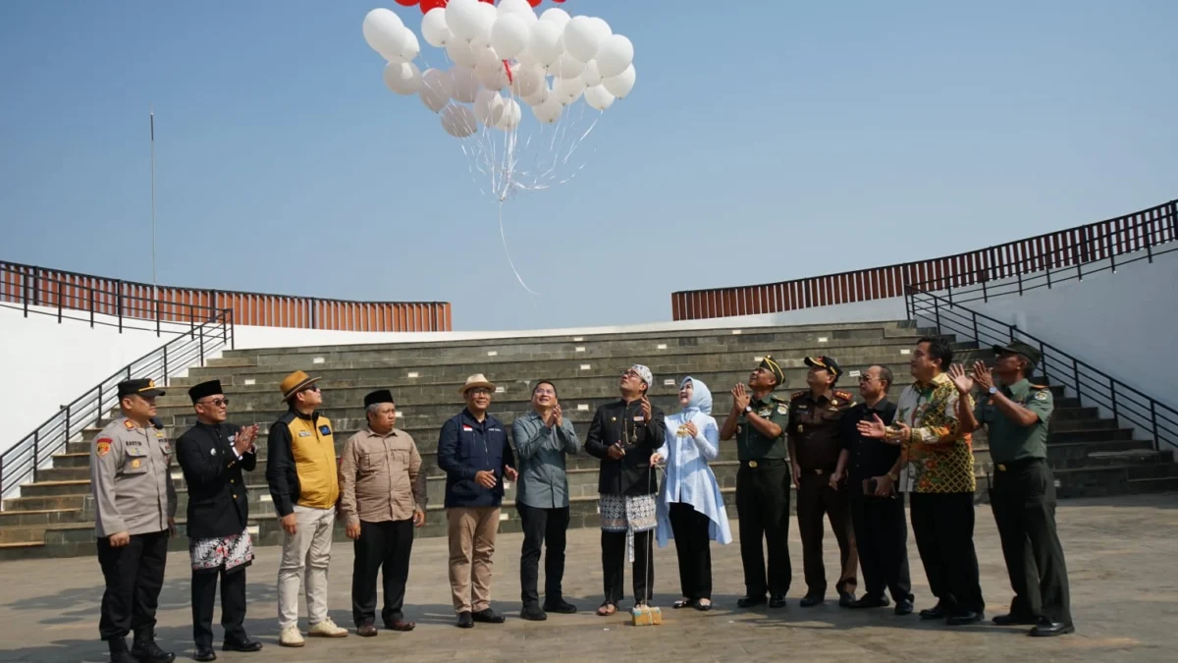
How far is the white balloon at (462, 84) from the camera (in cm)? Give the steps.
Endpoints: (463, 66), (463, 103)
True span ≈ 37.4 cm
Span in pixels = 103 - 66 = 37 px
Focal length ≈ 940 px
Distance = focal length · true span / span in pixels = 940 · 37.4 / 37 = 950.2 cm
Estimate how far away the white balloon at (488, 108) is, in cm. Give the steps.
Endpoints: (488, 90), (488, 126)
True span ≈ 38.3 cm
Span in pixels = 126 - 90 = 36 px
Distance = focal length · true span / span in pixels = 940 · 38.3 / 36 = 1000.1 cm
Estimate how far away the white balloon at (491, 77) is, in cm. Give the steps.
Endpoints: (475, 73), (512, 73)
True span ≈ 37.7 cm
Span in pixels = 512 - 475 = 37 px
Distance = focal length · true span / span in pixels = 940 · 37.7 / 37 = 957.8 cm
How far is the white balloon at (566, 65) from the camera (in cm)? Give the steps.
Endpoints: (557, 59), (580, 75)
True span ≈ 28.6 cm
Span in pixels = √((580 - 557)² + (75 - 59)²) = 28 px
Distance = focal length · true span / span in pixels = 940 · 28.6 / 28 = 960.1 cm
